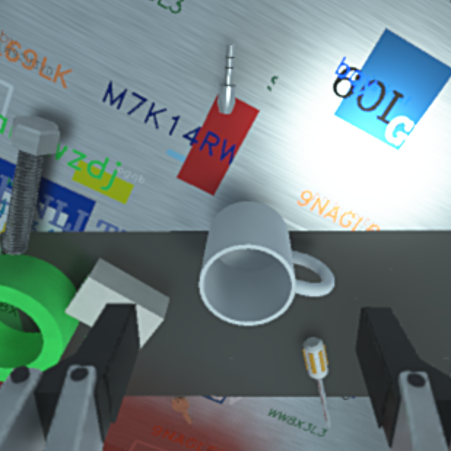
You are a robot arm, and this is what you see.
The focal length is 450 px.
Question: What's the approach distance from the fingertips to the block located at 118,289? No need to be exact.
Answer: 8 in or so.

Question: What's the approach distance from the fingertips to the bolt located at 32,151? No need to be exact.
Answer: 8 in or so.

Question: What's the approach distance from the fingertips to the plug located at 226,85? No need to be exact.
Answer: 9 in or so.

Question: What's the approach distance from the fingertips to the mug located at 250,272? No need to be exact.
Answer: 9 in or so.

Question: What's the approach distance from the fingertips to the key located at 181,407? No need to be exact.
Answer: 9 in or so.

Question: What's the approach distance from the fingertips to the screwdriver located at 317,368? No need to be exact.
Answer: 9 in or so.

